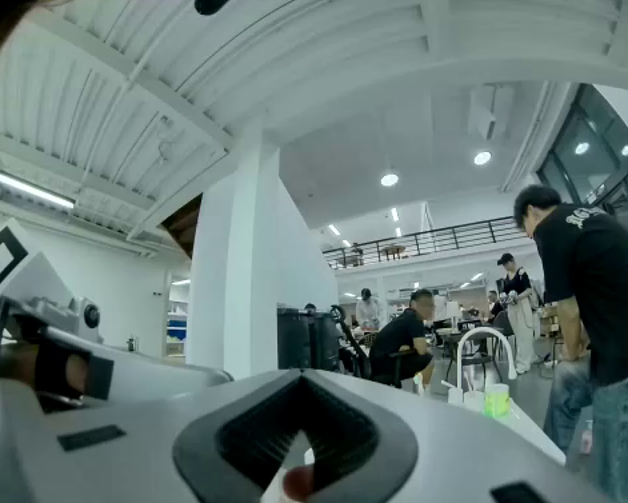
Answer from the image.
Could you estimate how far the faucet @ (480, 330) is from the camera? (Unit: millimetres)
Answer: 558 millimetres
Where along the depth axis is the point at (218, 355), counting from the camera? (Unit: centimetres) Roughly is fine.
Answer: 135 centimetres
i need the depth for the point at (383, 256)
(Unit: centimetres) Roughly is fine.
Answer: 699 centimetres
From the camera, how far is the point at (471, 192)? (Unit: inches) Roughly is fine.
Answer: 221 inches
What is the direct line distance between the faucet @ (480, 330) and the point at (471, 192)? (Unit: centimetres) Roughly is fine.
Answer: 717 centimetres
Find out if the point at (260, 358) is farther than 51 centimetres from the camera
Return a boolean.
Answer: true
